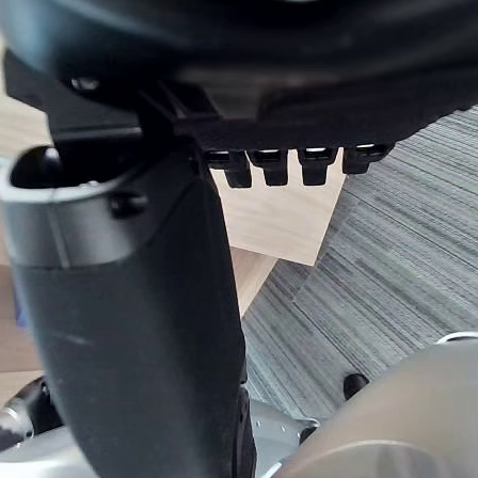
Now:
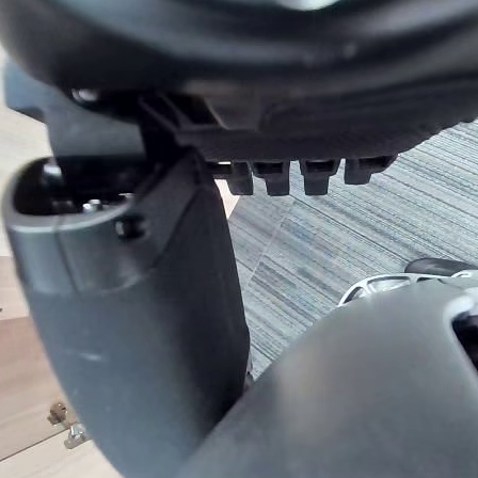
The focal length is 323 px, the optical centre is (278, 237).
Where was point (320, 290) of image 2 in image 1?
[373, 279]
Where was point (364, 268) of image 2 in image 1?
[414, 261]
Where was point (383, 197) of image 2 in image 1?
[437, 199]
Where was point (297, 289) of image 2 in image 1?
[353, 277]
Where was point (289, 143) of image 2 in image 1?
on the gripper
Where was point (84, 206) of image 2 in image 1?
moved
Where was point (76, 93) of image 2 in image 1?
moved
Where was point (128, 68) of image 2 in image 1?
on the gripper
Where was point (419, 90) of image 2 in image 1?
on the gripper
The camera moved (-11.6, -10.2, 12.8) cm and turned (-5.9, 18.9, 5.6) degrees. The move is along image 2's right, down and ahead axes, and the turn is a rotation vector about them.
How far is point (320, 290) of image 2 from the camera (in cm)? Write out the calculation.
In image 1: (373, 279)
Lens distortion: small
With the camera's turn undone = (373, 279) rotated by (5.9, -18.9, -5.6) degrees = (265, 240)
Disparity in x = 265 - 320 = -55 px
Pixels from centre = 265 - 278 = -13 px
Depth = (focal length * move right - pixels from centre * move ahead) / disparity = (323 * (-11.6) - (-13) * 12.8) / (-55) = (-3746.8 - (-166.4)) / (-55) = -3580.4 / (-55) = 65.1 cm
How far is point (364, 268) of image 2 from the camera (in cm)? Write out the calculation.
In image 1: (414, 261)
Lens distortion: small
With the camera's turn undone = (414, 261) rotated by (5.9, -18.9, -5.6) degrees = (300, 220)
Disparity in x = 300 - 364 = -64 px
Pixels from centre = 300 - 278 = 22 px
Depth = (focal length * move right - pixels from centre * move ahead) / disparity = (323 * (-11.6) - 22 * 12.8) / (-64) = (-3746.8 - 281.6) / (-64) = -4028.4 / (-64) = 62.9 cm
